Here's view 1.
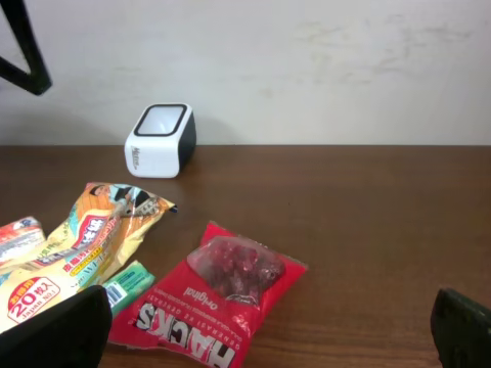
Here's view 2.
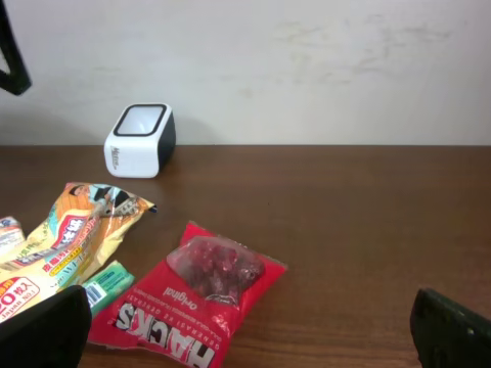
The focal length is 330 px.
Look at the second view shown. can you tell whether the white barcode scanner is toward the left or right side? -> left
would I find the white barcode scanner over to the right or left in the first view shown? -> left
